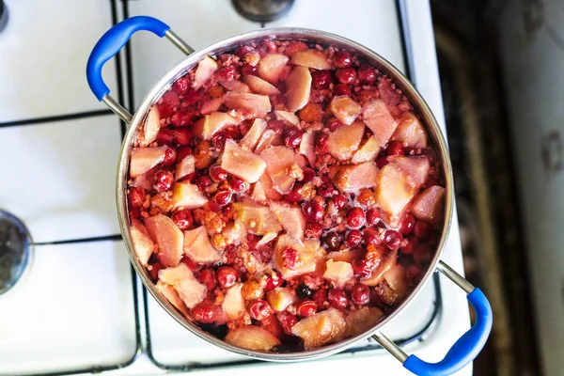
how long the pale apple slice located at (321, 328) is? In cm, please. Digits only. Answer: 4.0
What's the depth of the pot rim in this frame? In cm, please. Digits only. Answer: 67.7
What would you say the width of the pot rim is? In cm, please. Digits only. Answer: 25.1
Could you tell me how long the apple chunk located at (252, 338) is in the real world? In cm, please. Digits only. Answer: 4.0
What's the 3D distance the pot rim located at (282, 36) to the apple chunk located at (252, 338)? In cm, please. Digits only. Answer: 23.3
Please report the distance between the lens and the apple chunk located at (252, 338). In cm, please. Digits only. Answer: 65.2
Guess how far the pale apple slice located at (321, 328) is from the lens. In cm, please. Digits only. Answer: 64.9
